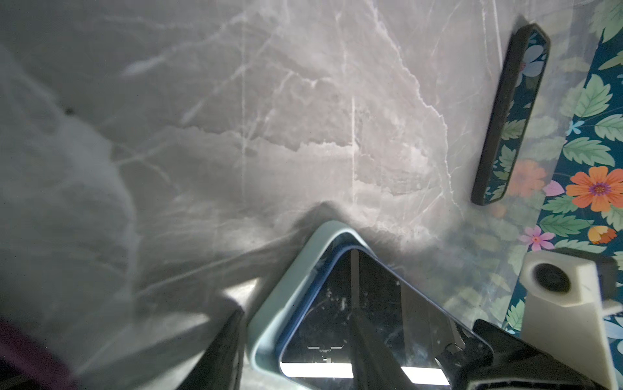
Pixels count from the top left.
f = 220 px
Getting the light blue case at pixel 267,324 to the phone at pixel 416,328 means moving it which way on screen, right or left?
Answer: right
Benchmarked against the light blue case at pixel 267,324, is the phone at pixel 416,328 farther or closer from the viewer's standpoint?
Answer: farther
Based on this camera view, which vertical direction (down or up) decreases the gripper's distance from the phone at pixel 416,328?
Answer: down
